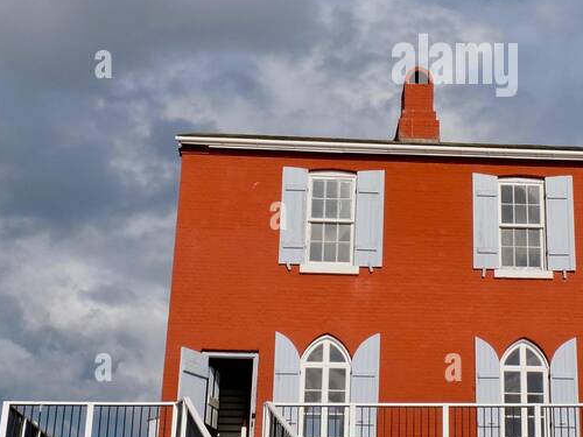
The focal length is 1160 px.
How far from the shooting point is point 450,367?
2043cm

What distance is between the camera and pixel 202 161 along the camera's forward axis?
21371 mm

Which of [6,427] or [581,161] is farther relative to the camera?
[581,161]

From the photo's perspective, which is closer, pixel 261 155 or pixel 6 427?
pixel 6 427

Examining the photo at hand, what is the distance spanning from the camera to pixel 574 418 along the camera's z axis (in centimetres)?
1996

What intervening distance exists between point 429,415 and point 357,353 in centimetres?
163

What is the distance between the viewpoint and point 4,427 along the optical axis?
57.5ft

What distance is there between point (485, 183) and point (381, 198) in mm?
1951

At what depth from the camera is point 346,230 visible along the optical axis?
21.2m

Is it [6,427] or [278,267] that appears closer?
[6,427]

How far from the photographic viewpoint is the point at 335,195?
840 inches

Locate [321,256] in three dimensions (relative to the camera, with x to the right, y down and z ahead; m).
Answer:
(0.54, 0.69, 21.06)

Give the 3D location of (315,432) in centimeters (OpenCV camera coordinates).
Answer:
(42, 356, 1985)

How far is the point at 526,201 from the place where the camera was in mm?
21370

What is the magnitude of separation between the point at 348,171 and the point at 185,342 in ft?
13.6

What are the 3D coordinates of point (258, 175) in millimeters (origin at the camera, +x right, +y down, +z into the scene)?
(-590, -785, 21300)

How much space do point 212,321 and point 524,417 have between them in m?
5.61

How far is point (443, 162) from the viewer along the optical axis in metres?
21.3

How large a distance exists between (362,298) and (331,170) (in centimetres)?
244

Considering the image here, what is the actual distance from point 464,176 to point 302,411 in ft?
17.1

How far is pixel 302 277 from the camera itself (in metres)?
20.8
